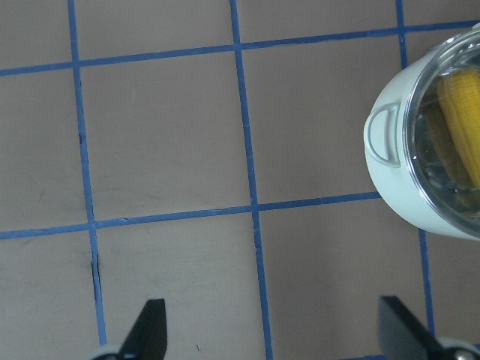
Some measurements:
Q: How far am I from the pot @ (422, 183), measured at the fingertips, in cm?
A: About 28.1 cm
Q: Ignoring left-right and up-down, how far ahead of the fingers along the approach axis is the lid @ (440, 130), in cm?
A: About 29.9 cm
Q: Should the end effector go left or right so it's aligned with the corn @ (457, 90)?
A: Right
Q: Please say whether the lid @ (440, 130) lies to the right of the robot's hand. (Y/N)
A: Y
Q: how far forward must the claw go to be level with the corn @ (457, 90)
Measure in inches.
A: About 10.7 in
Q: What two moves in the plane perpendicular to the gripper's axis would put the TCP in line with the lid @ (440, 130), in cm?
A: Right by 24.5 cm, up by 9.2 cm
